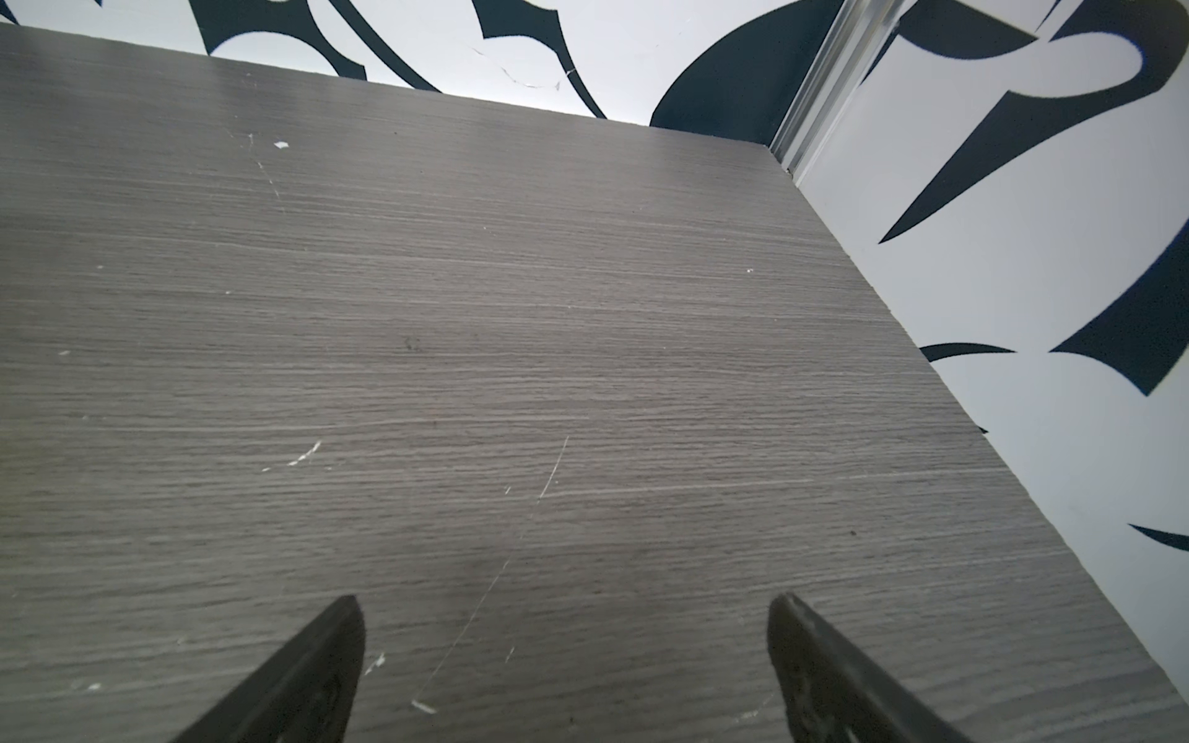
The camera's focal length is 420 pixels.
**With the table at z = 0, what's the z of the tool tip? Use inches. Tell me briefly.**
I'd estimate 1.9 in.

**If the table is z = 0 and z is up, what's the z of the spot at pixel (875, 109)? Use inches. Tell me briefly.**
Its height is 2.6 in.

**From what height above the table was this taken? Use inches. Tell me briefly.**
It's 5.9 in up.

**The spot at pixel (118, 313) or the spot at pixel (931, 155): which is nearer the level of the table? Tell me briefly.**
It's the spot at pixel (118, 313).

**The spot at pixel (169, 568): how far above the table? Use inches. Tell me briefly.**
Its height is 0.0 in.

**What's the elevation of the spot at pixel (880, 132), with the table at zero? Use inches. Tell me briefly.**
Its height is 2.2 in.

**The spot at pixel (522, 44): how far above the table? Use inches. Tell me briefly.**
Its height is 1.5 in.

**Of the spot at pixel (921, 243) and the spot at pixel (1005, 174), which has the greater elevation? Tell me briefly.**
It's the spot at pixel (1005, 174).

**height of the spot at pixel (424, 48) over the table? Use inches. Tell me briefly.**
It's 0.8 in up.

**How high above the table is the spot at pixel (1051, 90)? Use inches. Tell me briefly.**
Its height is 4.7 in.

